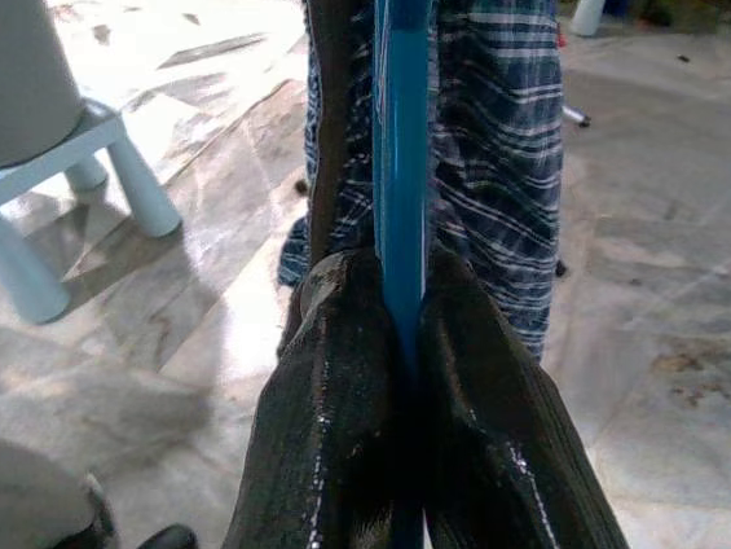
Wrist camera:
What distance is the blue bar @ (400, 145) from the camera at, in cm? 6.8 cm
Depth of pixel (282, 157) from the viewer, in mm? 1252 mm
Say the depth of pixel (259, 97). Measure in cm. 139.7 cm
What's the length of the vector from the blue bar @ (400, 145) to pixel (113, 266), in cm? 112.4 cm
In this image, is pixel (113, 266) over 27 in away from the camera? yes
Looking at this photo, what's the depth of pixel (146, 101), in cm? 138.6 cm
